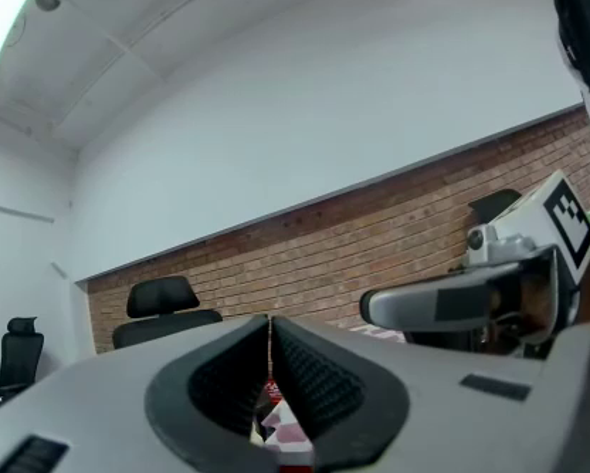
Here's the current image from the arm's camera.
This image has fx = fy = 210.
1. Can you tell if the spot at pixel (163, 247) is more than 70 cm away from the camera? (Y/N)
Y
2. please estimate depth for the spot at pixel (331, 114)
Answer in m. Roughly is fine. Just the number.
1.06
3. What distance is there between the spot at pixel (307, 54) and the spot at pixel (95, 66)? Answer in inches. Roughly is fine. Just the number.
81
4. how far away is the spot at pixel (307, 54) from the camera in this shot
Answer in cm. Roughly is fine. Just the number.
113
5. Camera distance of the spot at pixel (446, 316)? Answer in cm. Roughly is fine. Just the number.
11
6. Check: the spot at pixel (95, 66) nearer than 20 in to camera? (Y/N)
N
